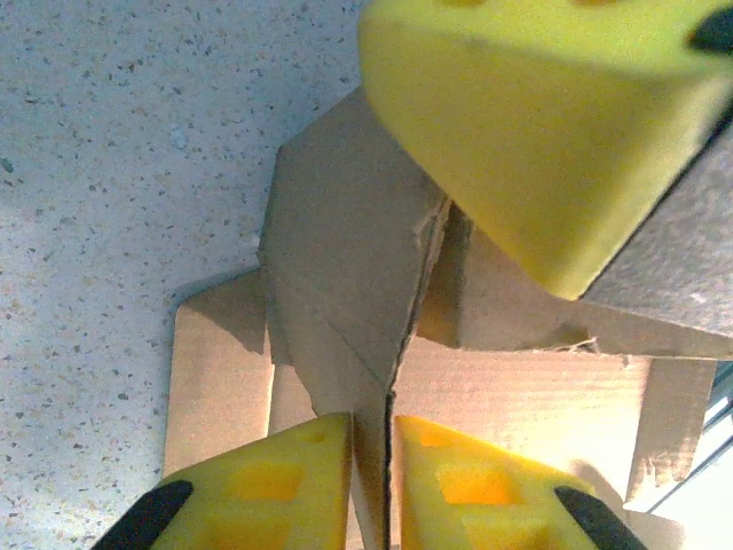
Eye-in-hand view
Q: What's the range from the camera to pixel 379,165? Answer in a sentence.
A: The distance from the camera to pixel 379,165 is 9.0 cm.
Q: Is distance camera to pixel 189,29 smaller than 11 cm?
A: No
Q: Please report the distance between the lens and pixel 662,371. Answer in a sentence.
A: Relative to the camera, pixel 662,371 sits at a depth of 31.7 cm.
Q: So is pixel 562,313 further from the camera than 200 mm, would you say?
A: No
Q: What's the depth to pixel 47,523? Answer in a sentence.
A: Along the camera's viewing axis, pixel 47,523 is 19.5 cm out.
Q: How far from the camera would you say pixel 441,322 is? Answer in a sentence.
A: Relative to the camera, pixel 441,322 sits at a depth of 7.8 cm.
